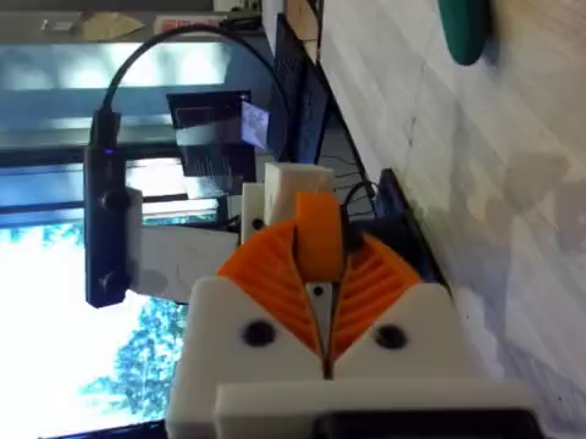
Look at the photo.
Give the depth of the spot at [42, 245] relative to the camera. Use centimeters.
Its depth is about 321.3 centimeters.
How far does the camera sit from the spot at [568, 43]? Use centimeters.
Approximately 24.7 centimeters.
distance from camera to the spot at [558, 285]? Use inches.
That's 10.7 inches.
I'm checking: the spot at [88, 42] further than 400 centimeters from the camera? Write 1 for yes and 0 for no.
0
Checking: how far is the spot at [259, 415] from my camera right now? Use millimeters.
99 millimeters.
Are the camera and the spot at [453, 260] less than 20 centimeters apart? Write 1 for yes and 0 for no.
0
